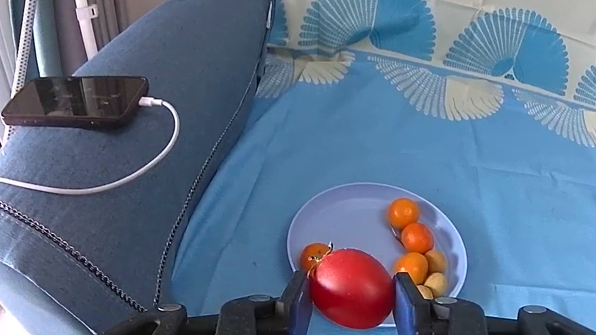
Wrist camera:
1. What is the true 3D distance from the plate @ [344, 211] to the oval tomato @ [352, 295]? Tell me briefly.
Somewhere around 34.7 cm.
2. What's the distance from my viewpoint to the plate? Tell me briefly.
About 48.0 cm.
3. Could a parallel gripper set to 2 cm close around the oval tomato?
No.
